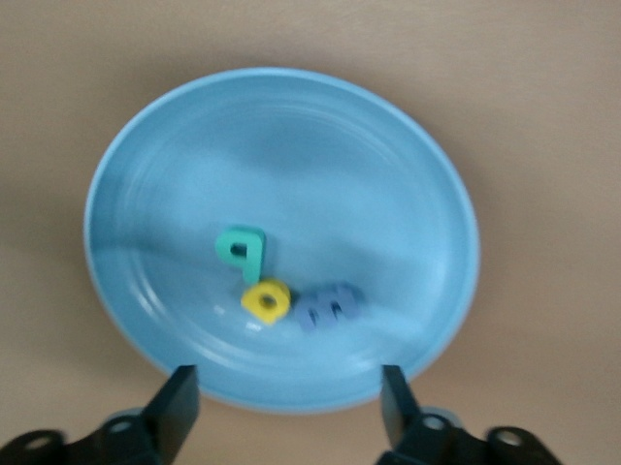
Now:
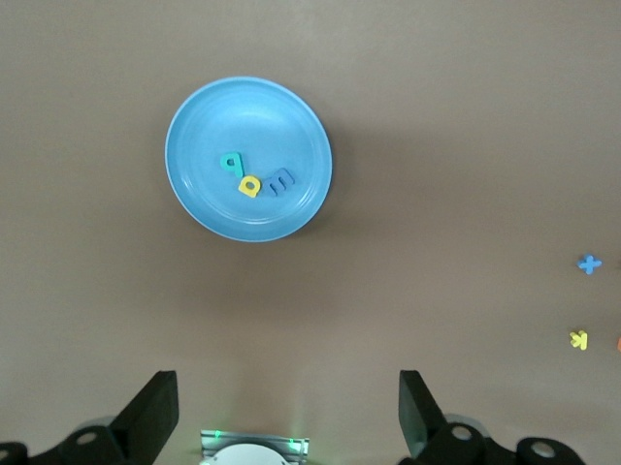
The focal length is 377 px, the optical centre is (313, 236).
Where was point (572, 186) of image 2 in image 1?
out of view
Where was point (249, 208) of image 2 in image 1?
[256, 342]
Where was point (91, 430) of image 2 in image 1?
on the gripper
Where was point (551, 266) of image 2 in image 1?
out of view
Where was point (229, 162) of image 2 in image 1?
[236, 249]
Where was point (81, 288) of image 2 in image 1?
out of view
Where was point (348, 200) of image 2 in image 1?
[452, 361]
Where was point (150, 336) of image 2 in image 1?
out of view
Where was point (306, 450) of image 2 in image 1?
out of view
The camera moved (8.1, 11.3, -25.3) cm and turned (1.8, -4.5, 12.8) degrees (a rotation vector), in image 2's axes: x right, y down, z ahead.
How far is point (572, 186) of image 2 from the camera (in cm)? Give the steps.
Same point in image 1: out of view, so can't triangulate
Depth by eye ≈ 47.8 cm
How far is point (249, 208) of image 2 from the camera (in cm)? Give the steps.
Same point in image 1: (256, 342)
Lens distortion: small
With the camera's turn undone = (256, 342) rotated by (-1.8, 4.5, -12.8) degrees = (312, 361)
Disparity in y = 361 − 208 = 153 px
Pixels from centre = 361 − 236 = 125 px
Depth = (focal length × move down − pixels from centre × move ahead) / disparity = (377 × 11.3 − 125 × (-25.3)) / 153 = (4260.1 − (-3162.5)) / 153 = 7422.6 / 153 = 48.5 cm
